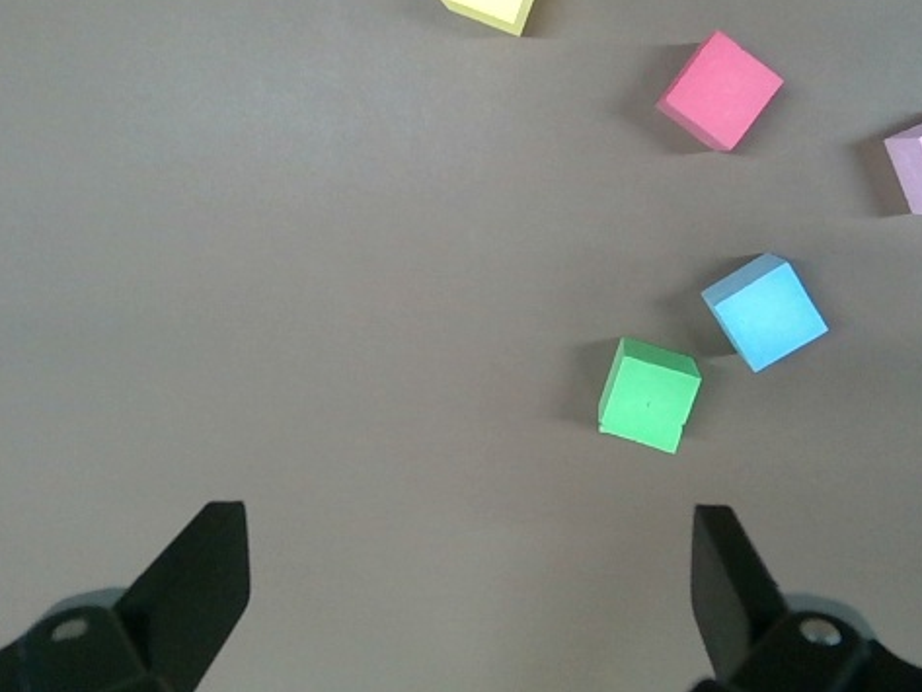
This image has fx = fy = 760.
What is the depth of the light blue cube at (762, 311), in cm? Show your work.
Actual size ≈ 6.2 cm
Edges: (727, 334), (802, 288)
Size in pixels = √((802 − 727)² + (334 − 288)²) = 88 px
Distance from the camera = focal length × actual size / size in pixels = 760 × 6.2 / 88 = 53.5 cm
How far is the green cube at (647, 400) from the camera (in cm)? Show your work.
Actual size ≈ 7.3 cm
Edges: (635, 440), (664, 349)
Size in pixels = √((664 − 635)² + (440 − 349)²) = 96 px
Distance from the camera = focal length × actual size / size in pixels = 760 × 7.3 / 96 = 57.8 cm
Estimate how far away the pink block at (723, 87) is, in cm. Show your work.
Actual size ≈ 6.5 cm
Edges: (690, 131), (748, 55)
Size in pixels = √((748 − 690)² + (131 − 55)²) = 96 px
Distance from the camera = focal length × actual size / size in pixels = 760 × 6.5 / 96 = 51.5 cm
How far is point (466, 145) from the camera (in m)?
0.606
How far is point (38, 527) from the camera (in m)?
0.680
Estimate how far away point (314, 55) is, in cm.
60.5
